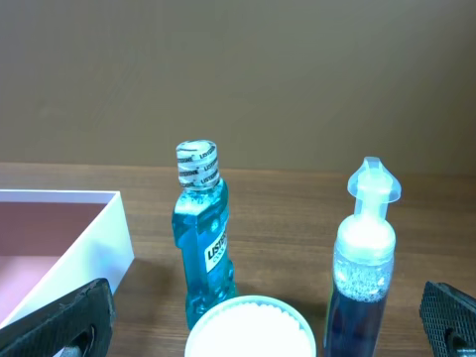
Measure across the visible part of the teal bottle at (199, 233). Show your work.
True size ≈ 4.3 cm
Edges: (175, 236), (226, 231)
Size in the image = sqrt((226 - 175)^2 + (236 - 231)^2) = 51 px
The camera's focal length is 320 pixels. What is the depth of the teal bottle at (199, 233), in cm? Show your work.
Distance from the camera = focal length * true size / size in the image = 320 * 4.3 / 51 = 27.0 cm
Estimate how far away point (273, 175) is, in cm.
62.2
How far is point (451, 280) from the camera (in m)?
0.37
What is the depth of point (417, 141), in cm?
61.2
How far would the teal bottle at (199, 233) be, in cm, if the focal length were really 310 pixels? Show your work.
Distance from the camera = focal length * true size / size in the image = 310 * 4.3 / 51 = 26.1 cm
